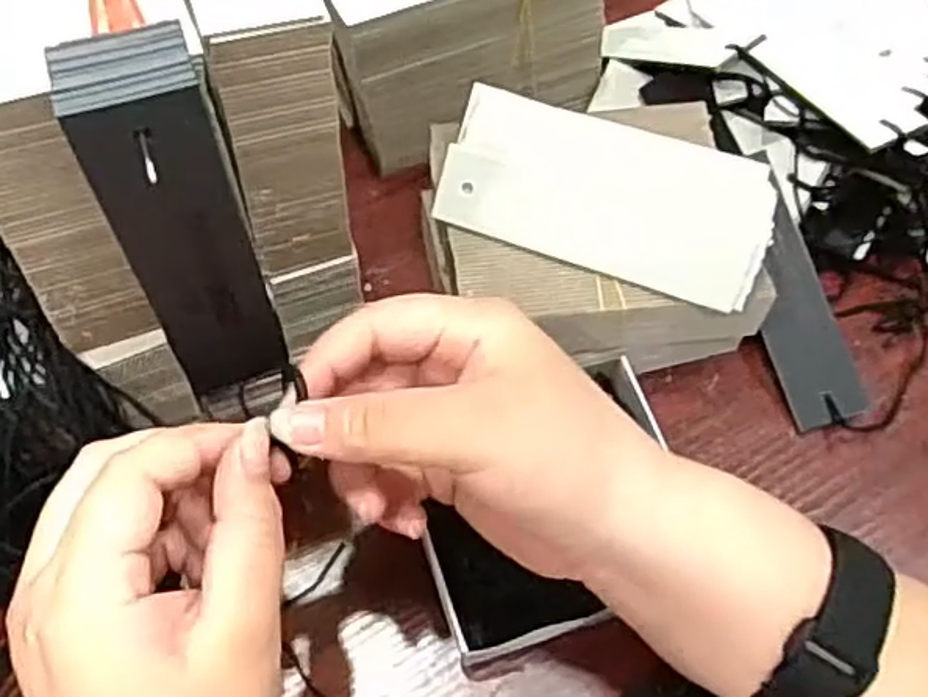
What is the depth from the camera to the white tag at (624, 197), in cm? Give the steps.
Edge pixels: (448, 147), (767, 247)
Actual size across the view ≈ 13.6 cm
Size in pixels = √((767 - 448)² + (247 - 147)²) = 334 px
Focal length ≈ 940 px
Depth = focal length · actual size / size in pixels = 940 · 13.6 / 334 = 38.3 cm
